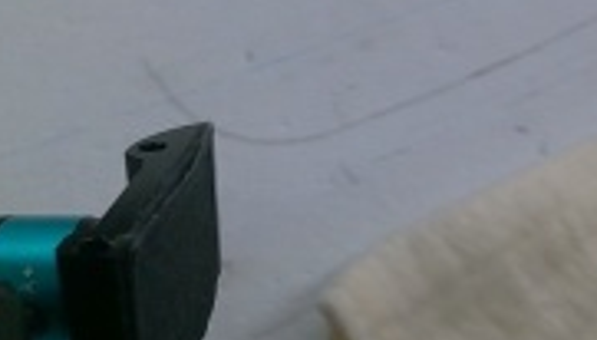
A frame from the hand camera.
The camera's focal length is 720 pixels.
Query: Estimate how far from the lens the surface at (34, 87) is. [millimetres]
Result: Somewhere near 159 millimetres.
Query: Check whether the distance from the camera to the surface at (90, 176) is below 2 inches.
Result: nope
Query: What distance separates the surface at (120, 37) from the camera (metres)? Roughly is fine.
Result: About 0.17 metres from the camera.
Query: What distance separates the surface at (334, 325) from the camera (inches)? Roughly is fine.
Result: It's about 5 inches away.
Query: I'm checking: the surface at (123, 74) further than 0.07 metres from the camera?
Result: yep
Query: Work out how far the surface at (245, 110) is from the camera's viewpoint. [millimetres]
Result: It's about 161 millimetres away.
